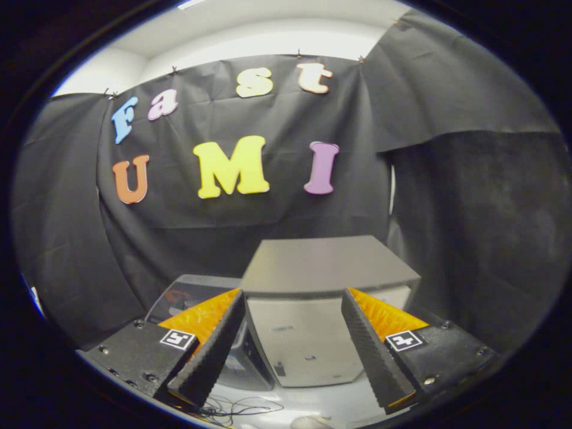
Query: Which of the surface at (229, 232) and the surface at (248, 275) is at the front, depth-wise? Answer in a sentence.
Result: Of the surface at (229, 232) and the surface at (248, 275), the one in front from the camera's view is the surface at (248, 275).
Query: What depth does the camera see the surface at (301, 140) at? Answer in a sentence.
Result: From where the picture was taken, the surface at (301, 140) is about 852 mm away.
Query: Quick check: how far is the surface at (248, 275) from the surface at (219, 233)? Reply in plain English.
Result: Straight-line distance, the surface at (248, 275) to the surface at (219, 233): 609 mm.
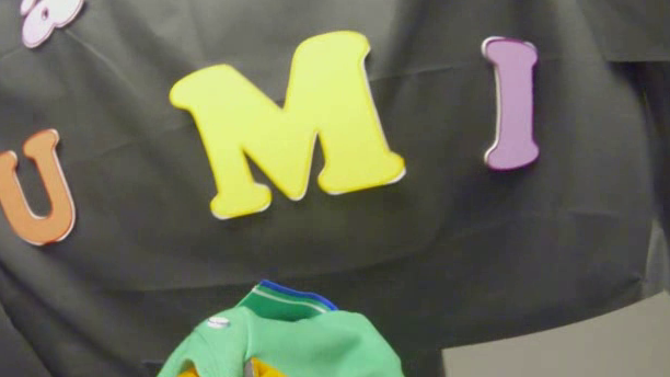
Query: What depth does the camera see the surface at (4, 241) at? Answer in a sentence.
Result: From where the picture was taken, the surface at (4, 241) is about 610 mm away.
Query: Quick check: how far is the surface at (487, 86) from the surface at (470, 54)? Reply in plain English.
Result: Straight-line distance, the surface at (487, 86) to the surface at (470, 54): 73 mm.
